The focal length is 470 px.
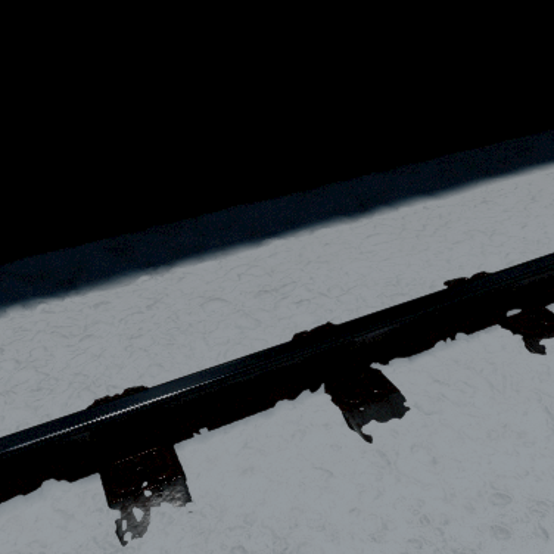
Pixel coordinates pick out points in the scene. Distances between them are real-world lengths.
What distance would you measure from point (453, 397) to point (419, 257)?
0.99 meters

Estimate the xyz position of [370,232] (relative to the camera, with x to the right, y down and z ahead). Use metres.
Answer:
(0.54, -0.25, 2.94)

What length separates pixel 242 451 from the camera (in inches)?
60.0

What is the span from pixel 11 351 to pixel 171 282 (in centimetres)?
87

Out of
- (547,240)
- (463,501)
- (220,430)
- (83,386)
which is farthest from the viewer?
(547,240)

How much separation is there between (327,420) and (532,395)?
76cm

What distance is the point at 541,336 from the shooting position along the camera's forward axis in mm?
2020

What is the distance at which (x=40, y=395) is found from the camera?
1.71 metres

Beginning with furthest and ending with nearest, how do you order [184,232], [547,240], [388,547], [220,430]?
[184,232] → [547,240] → [220,430] → [388,547]

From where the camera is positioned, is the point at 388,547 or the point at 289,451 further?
the point at 289,451

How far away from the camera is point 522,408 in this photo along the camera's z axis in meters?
1.70

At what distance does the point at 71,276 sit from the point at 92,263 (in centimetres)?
15

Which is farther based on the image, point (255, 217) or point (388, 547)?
point (255, 217)

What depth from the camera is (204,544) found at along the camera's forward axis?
1269mm

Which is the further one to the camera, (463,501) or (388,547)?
(463,501)

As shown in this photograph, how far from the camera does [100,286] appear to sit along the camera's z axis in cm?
254

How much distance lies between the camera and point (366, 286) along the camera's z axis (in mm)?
2353

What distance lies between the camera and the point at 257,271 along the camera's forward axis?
2.54 meters

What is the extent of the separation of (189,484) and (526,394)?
126 cm

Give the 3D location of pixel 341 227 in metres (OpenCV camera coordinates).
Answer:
(0.38, -0.29, 3.07)

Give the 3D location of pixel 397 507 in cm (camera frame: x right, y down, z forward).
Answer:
(36, 70, 138)

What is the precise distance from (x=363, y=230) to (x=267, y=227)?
0.59 metres

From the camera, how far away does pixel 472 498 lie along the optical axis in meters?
1.41
